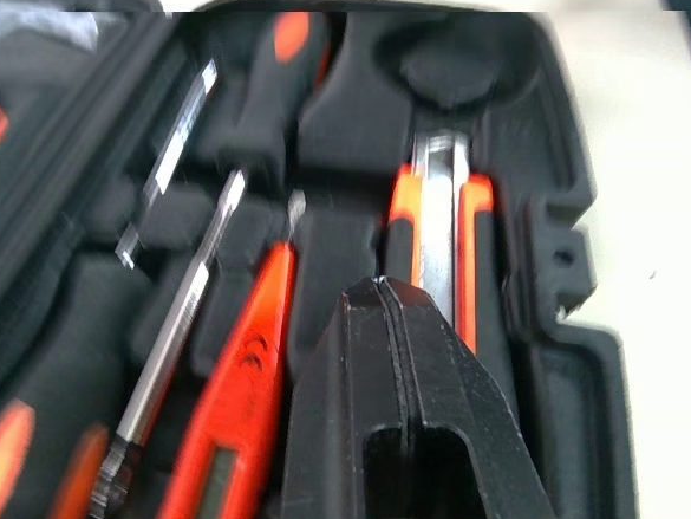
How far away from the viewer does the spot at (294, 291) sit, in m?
0.118 m.

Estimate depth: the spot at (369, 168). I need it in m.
0.142 m.

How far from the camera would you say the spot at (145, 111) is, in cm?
15.1 cm.

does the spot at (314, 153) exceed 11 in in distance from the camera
No.

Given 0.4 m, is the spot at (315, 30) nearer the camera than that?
Yes.

